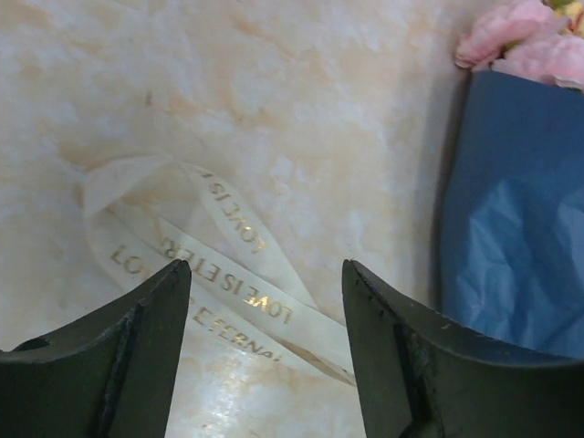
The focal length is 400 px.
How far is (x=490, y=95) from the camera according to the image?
0.28 meters

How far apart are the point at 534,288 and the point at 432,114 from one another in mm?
149

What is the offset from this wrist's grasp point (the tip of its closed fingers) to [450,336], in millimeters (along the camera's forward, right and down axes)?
(-69, 42, 4)

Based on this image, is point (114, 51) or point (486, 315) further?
point (486, 315)

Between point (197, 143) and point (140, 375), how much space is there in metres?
0.16

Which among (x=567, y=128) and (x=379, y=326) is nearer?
(x=379, y=326)

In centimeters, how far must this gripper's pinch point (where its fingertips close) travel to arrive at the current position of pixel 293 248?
10.0

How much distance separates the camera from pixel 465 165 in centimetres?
27.5

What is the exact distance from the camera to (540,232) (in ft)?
0.77

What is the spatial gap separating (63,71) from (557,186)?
27.3 cm

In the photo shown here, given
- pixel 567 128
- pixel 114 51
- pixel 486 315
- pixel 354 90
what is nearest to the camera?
pixel 114 51

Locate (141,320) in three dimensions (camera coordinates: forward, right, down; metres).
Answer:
(0.090, -0.035, 0.024)

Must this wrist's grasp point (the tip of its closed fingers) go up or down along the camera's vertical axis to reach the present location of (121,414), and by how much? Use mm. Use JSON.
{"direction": "down", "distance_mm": 21}

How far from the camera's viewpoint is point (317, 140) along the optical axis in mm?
264

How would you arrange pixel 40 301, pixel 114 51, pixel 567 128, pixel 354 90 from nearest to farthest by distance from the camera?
pixel 40 301
pixel 114 51
pixel 567 128
pixel 354 90

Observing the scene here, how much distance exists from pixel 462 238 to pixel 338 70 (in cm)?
14.0

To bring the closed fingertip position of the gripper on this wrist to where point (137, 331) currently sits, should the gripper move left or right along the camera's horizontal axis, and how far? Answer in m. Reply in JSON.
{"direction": "left", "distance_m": 0.024}

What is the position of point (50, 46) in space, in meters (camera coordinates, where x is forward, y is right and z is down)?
(0.193, -0.124, -0.089)

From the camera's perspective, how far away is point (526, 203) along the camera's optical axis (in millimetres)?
236

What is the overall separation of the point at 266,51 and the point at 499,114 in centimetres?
15.6

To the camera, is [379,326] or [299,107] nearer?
[379,326]

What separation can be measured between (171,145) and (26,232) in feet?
0.28

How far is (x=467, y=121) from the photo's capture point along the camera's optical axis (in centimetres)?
29.8

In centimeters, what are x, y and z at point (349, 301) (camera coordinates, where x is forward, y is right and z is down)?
(13.6, 1.9, 2.8)

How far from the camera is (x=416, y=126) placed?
12.16 inches

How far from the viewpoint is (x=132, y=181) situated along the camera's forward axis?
0.21 meters

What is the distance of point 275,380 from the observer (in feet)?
0.77
